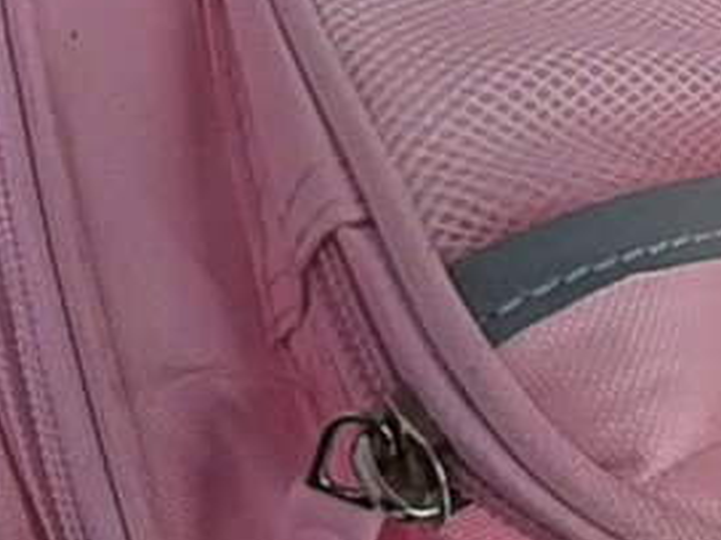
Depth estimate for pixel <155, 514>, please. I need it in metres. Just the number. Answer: 0.10
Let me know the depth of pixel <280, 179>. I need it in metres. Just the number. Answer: 0.10
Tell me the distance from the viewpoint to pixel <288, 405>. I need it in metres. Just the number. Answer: 0.11
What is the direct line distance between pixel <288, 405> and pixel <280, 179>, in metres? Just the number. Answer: 0.03
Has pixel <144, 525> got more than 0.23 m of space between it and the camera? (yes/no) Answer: No
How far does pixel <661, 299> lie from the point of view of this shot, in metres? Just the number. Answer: 0.10
